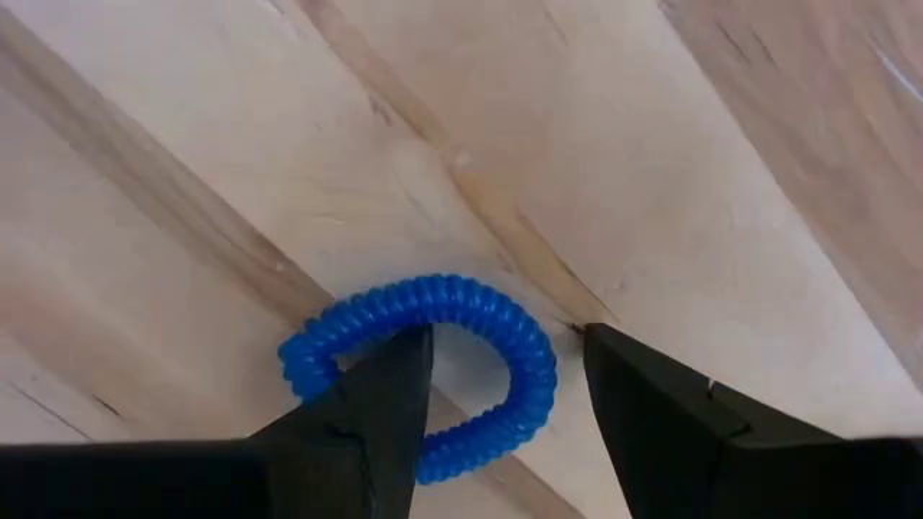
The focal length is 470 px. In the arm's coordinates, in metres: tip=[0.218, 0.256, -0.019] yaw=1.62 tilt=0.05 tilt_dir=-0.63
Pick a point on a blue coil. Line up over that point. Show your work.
Blue coil: at (437, 297)
Spot straight below the gripper: (515, 338)
Gap right in the image ≈ -0.016 m
Gap up in the image ≈ 0.018 m
Image right, in the arm's axes = (cos(yaw), sin(yaw)) = (cos(1.62), sin(1.62)) = (-0.049, 0.999)
Image up, in the arm's axes = (-sin(yaw), cos(yaw)) = (-0.999, -0.049)
Move = gap right × image right + gap up × image up = -0.016 × (-0.049, 0.999) + 0.018 × (-0.999, -0.049) = (-0.017, -0.017) m
Goal = tip + move = (0.218, 0.256) + (-0.017, -0.017) = (0.201, 0.239) m
Length of the move = √((-0.017)² + (-0.017)²) = 0.024 m
Already lined up (within 0.02 m)? 0.024 ≥ 0.02, so no
